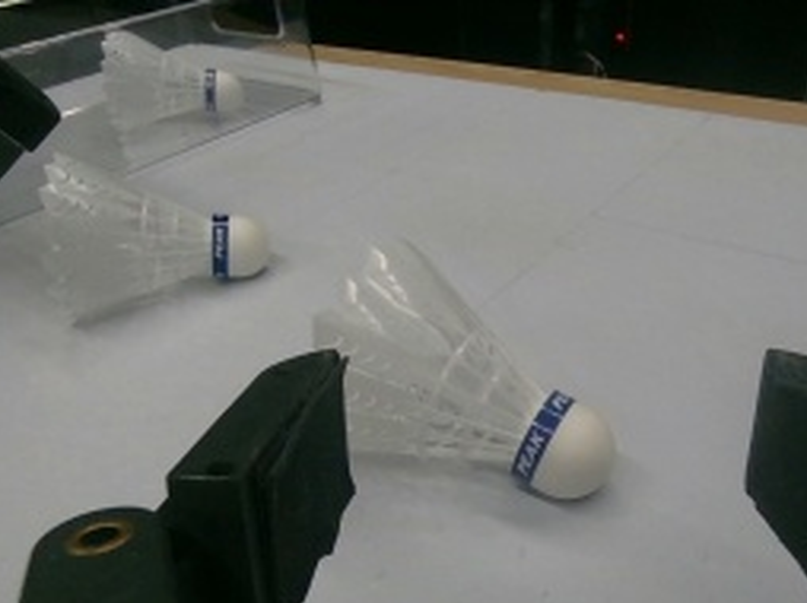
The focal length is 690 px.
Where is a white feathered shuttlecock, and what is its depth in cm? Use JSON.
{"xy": [157, 87], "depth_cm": 37.7}
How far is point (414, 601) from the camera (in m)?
0.163
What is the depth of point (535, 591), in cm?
16.3
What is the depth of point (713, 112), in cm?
40.8
